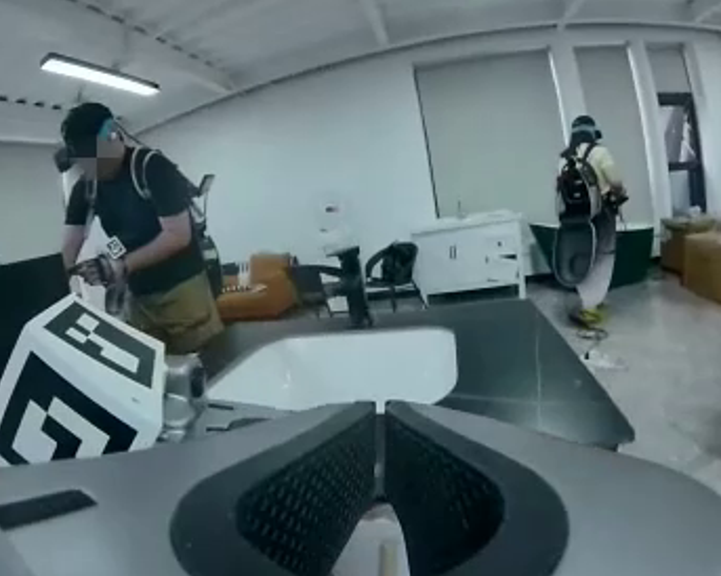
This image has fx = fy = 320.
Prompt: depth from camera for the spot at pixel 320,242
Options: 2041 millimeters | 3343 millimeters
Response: 3343 millimeters

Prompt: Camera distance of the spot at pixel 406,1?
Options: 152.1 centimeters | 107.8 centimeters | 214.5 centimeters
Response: 214.5 centimeters

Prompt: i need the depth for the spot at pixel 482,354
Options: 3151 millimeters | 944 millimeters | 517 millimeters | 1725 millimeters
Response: 517 millimeters

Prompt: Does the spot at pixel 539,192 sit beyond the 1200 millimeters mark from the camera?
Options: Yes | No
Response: Yes

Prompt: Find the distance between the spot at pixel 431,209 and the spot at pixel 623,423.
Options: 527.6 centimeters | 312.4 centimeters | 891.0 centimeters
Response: 312.4 centimeters

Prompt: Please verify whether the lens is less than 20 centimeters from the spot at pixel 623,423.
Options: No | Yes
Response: No

